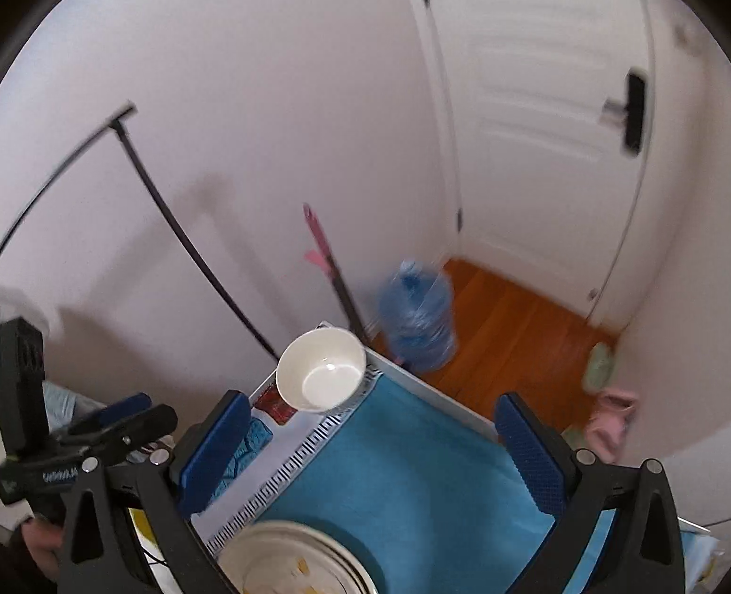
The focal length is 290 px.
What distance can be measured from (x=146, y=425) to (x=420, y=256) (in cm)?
127.1

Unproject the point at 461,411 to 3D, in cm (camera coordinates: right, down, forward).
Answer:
(10.2, 12.0, 27.8)

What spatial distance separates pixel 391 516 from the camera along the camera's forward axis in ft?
0.786

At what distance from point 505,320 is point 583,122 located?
0.891 metres

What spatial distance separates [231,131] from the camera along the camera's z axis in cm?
55.1

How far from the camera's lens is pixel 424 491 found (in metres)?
0.250

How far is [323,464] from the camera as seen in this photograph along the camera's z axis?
11.92 inches

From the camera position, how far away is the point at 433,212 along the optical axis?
123.5 cm

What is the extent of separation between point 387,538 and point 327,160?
85.7cm

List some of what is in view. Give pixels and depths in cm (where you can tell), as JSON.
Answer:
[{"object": "blue-clothed table", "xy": [408, 471], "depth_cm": 27.1}, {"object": "blue water bottle", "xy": [417, 320]}, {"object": "white bowl", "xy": [323, 374], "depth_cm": 36.1}]

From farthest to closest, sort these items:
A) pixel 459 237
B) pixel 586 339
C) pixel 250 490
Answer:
pixel 459 237
pixel 586 339
pixel 250 490

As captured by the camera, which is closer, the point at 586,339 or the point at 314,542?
the point at 314,542

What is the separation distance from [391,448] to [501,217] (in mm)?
1153

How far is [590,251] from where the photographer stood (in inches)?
35.25

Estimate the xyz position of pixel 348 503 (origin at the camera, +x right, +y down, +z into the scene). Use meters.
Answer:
(-0.019, 0.228, 0.262)

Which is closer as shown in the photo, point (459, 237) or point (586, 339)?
point (586, 339)

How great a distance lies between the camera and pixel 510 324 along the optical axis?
1.168 meters

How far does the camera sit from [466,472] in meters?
0.250
